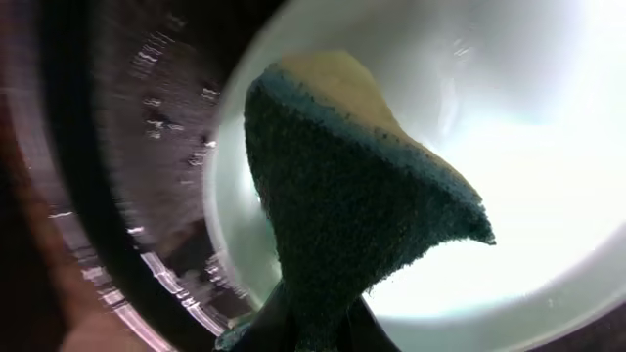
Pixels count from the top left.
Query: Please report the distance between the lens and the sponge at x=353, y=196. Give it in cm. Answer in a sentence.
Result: From where the picture was taken, the sponge at x=353, y=196 is about 6.5 cm away.
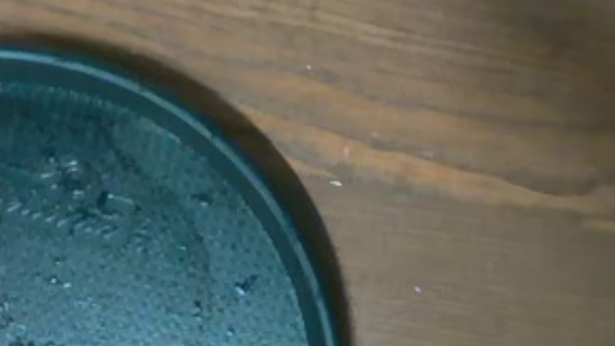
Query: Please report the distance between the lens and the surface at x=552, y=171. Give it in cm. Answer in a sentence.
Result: From where the picture was taken, the surface at x=552, y=171 is about 37.0 cm away.
